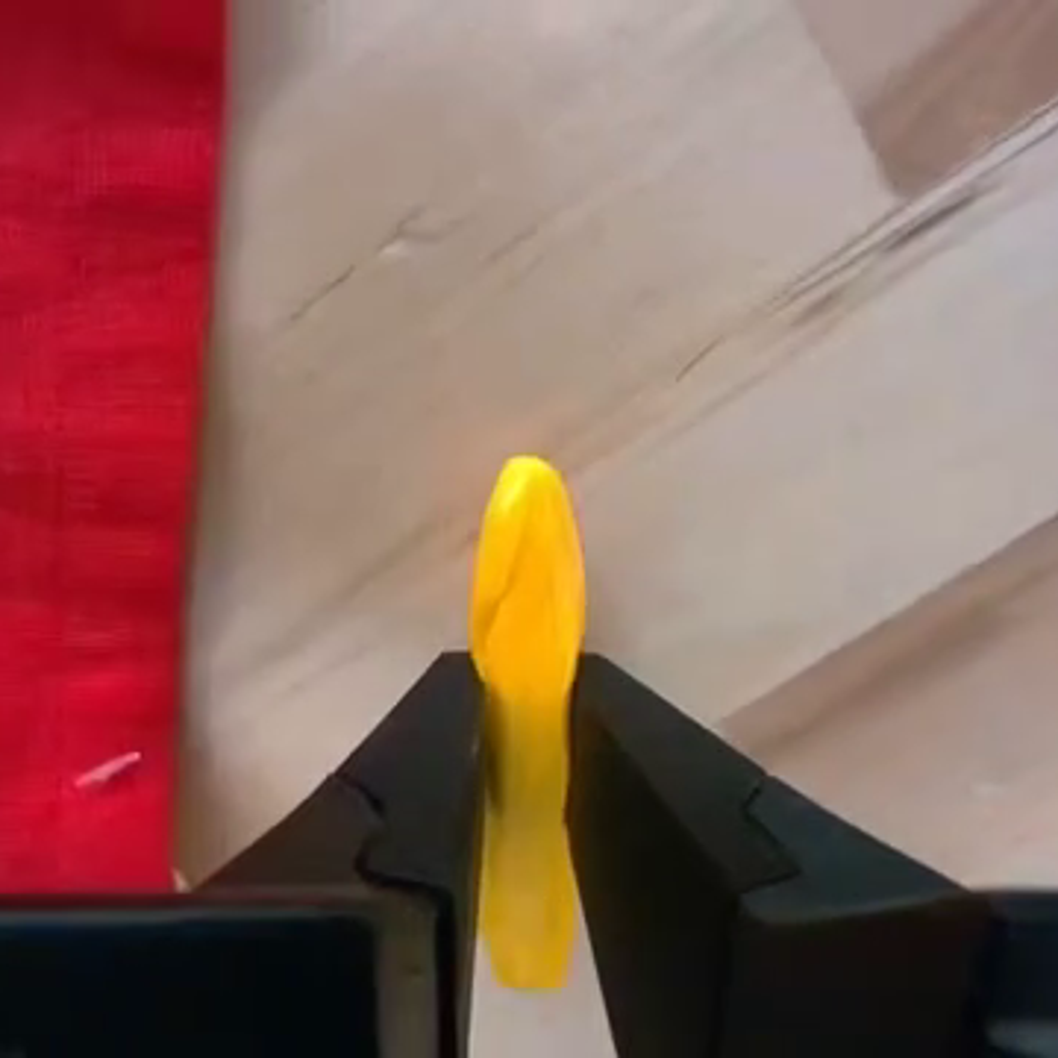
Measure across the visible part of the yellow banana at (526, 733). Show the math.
Physical span ≈ 6.3 cm
Edges: (526, 456), (526, 988)
Span in pixels = 988 − 456 = 532 px
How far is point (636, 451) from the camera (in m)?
0.109
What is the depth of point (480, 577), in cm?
10.6
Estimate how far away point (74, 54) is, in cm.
8.6
